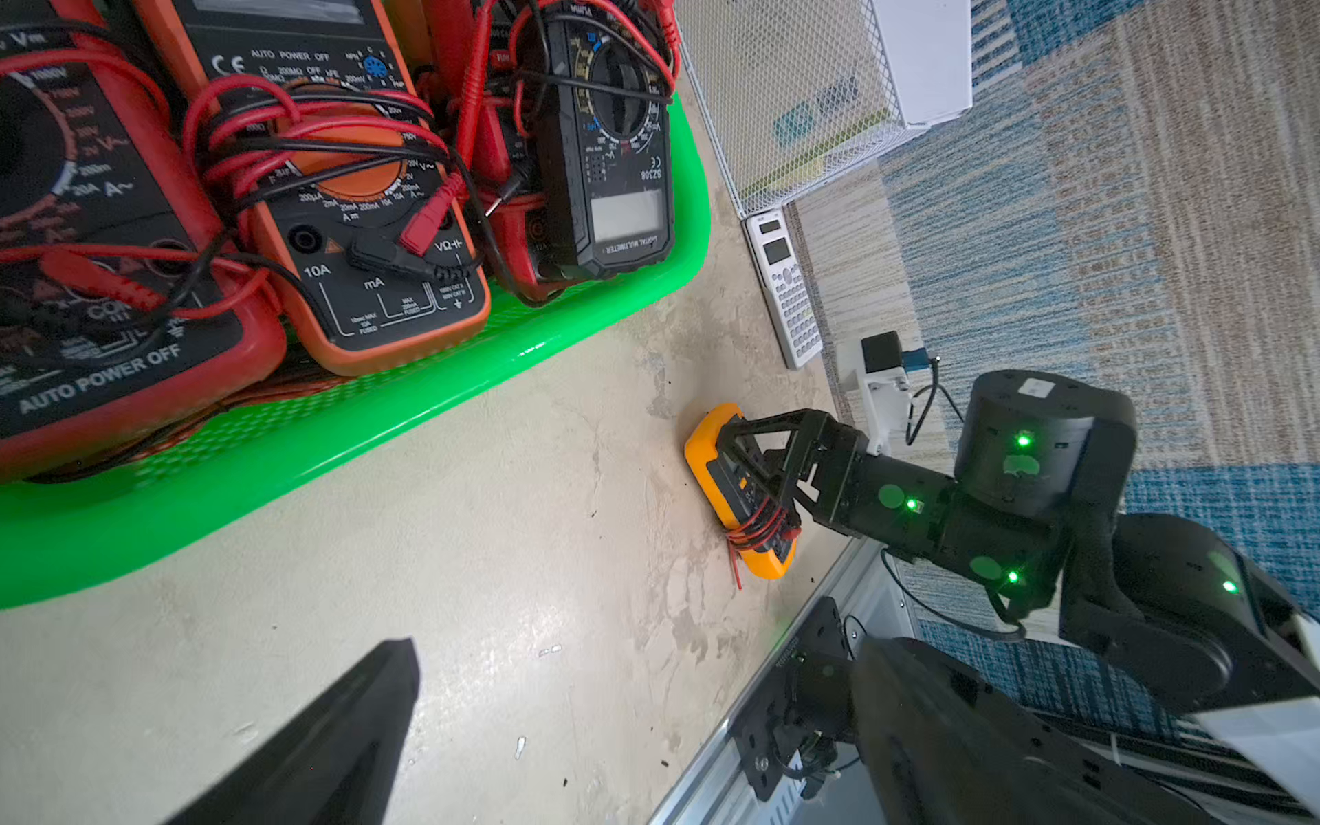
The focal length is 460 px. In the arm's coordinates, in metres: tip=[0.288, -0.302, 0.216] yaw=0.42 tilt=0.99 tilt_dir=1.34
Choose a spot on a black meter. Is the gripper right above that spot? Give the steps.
Black meter: at (602, 133)
Going straight down, the gripper lands at: (379, 585)
Offset right in the picture: about 0.027 m
Offset up in the picture: about 0.176 m
Picture right, in the arm's axes = (cos(yaw), sin(yaw)) = (cos(0.42), sin(0.42)) = (0.913, 0.408)
Picture up, in the arm's axes = (-sin(yaw), cos(yaw)) = (-0.408, 0.913)
Move = offset right * picture right + offset up * picture up = 0.027 * (0.913, 0.408) + 0.176 * (-0.408, 0.913) = (-0.047, 0.172) m
Goal = tip + move = (0.288, -0.302) + (-0.047, 0.172) = (0.241, -0.130) m
Length of the move = sqrt((-0.047)^2 + 0.172^2) = 0.178 m
Lined up (within 0.02 m)? 0.178 >= 0.02, so no
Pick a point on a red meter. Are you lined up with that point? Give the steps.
Red meter: at (103, 201)
Going straight down, the gripper lands at: (379, 585)
Offset right in the picture: about -0.109 m
Offset up in the picture: about 0.112 m
Picture right, in the arm's axes = (cos(yaw), sin(yaw)) = (cos(0.42), sin(0.42)) = (0.913, 0.408)
Picture up, in the arm's axes = (-sin(yaw), cos(yaw)) = (-0.408, 0.913)
Move = offset right * picture right + offset up * picture up = -0.109 * (0.913, 0.408) + 0.112 * (-0.408, 0.913) = (-0.145, 0.058) m
Goal = tip + move = (0.288, -0.302) + (-0.145, 0.058) = (0.143, -0.244) m
Length of the move = sqrt((-0.145)^2 + 0.058^2) = 0.156 m
Lined up (within 0.02 m)? 0.156 >= 0.02, so no
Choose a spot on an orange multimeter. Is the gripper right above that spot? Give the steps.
Orange multimeter: at (382, 304)
Going straight down, the gripper lands at: (379, 585)
Offset right in the picture: about -0.034 m
Offset up in the picture: about 0.104 m
Picture right, in the arm's axes = (cos(yaw), sin(yaw)) = (cos(0.42), sin(0.42)) = (0.913, 0.408)
Picture up, in the arm's axes = (-sin(yaw), cos(yaw)) = (-0.408, 0.913)
Move = offset right * picture right + offset up * picture up = -0.034 * (0.913, 0.408) + 0.104 * (-0.408, 0.913) = (-0.073, 0.081) m
Goal = tip + move = (0.288, -0.302) + (-0.073, 0.081) = (0.215, -0.221) m
Length of the move = sqrt((-0.073)^2 + 0.081^2) = 0.109 m
Lined up (within 0.02 m)? 0.109 >= 0.02, so no
